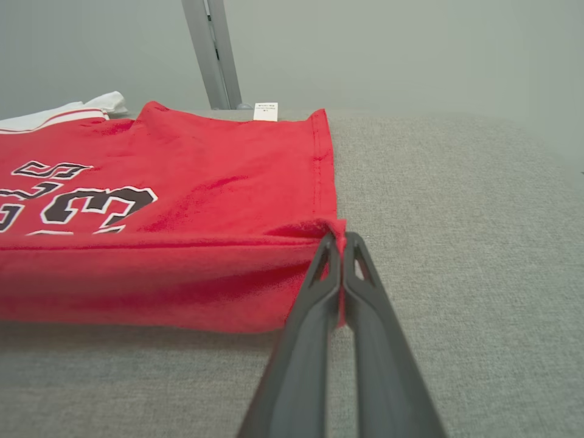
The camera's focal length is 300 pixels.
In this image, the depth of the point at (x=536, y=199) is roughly 235mm.
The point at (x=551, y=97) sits 595mm from the camera.
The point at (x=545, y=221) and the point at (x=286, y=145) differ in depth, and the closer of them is the point at (x=545, y=221).
